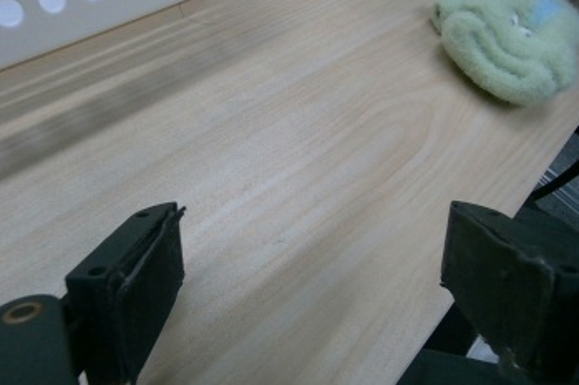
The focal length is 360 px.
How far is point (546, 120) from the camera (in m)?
0.20
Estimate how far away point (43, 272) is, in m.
0.10
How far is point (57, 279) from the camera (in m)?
0.10
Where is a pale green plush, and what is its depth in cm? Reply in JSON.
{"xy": [513, 37], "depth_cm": 18.1}
